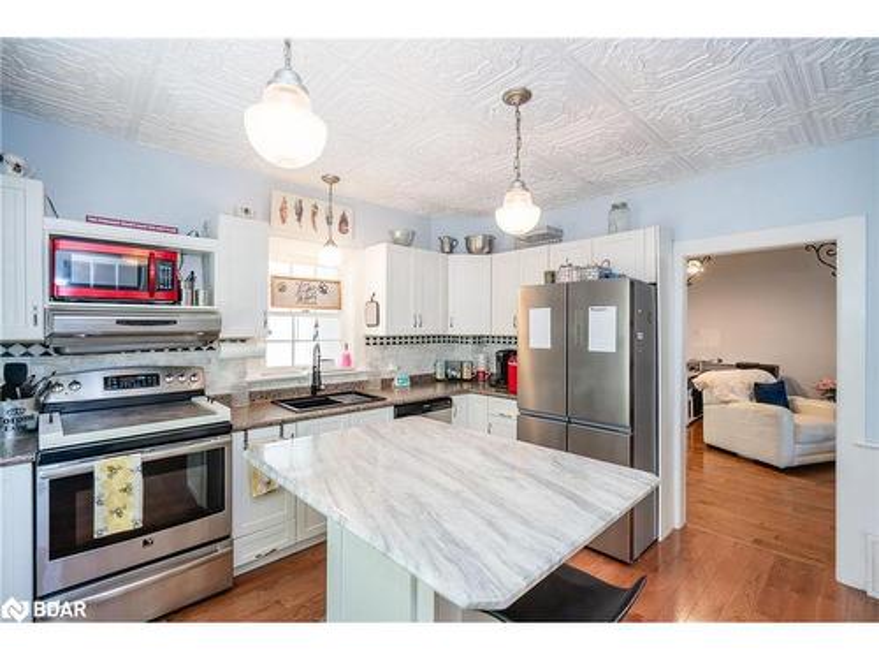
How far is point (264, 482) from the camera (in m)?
2.301
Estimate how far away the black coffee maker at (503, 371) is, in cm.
376.6
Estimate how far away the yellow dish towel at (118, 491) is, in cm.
180.2
